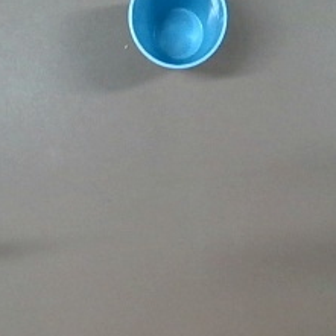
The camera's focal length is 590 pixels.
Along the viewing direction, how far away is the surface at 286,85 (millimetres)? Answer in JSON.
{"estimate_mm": 589}
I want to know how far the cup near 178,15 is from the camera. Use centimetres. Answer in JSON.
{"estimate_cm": 57.6}
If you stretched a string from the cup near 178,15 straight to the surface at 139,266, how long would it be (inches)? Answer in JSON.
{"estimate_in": 9.8}
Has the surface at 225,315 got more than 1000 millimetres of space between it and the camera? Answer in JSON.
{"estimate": false}
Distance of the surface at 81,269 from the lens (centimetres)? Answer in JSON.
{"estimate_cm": 60.3}
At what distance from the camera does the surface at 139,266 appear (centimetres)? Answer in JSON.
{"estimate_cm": 60.3}
